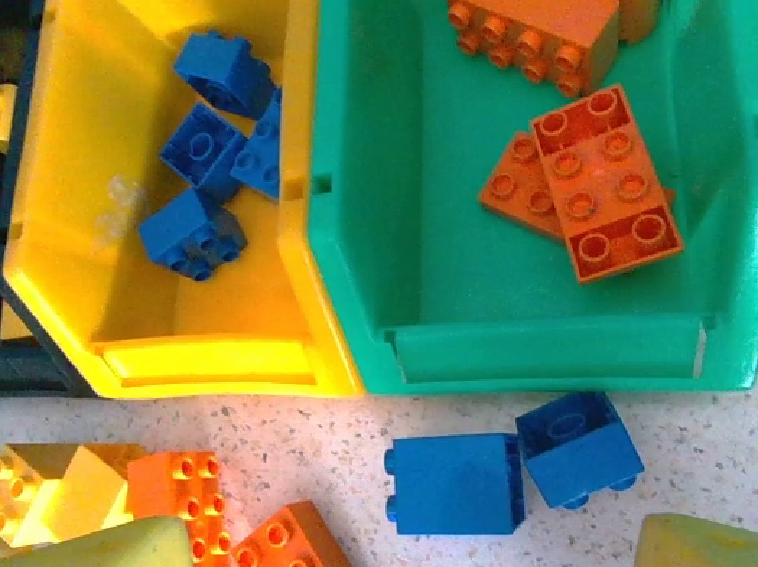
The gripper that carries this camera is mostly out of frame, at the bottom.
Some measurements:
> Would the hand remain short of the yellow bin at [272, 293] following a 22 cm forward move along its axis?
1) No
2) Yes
1
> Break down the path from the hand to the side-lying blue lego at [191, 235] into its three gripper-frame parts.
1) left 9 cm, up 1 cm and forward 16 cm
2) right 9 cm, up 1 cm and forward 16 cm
1
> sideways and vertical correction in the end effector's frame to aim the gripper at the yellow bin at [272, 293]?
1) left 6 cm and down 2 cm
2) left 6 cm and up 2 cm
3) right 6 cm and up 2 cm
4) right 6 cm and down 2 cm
1
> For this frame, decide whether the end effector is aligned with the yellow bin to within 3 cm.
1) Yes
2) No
2
